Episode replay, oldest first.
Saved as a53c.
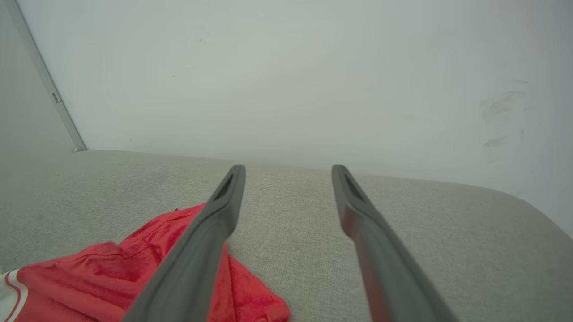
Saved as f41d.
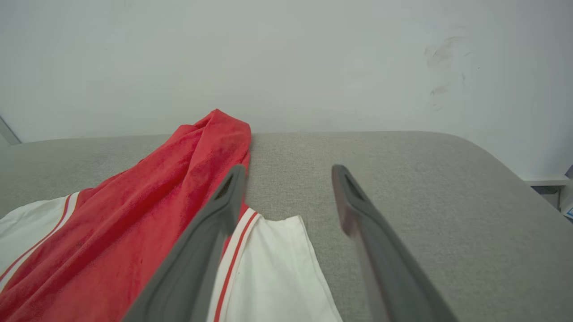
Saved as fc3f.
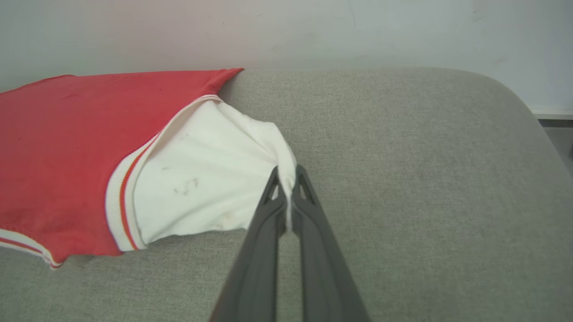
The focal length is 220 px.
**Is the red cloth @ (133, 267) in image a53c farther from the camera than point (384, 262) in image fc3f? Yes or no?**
Yes

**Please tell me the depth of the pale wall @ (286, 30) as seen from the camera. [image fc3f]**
Roughly 390 mm

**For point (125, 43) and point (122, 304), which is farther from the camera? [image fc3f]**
Point (125, 43)

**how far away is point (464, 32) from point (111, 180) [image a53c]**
Roughly 775 mm

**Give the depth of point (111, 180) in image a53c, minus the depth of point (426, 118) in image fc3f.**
192 mm

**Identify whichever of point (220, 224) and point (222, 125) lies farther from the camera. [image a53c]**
Point (222, 125)

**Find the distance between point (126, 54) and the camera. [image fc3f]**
Roughly 430 mm

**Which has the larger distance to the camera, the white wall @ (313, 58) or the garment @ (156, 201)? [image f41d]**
The white wall

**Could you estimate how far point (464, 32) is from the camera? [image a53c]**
Roughly 432 mm

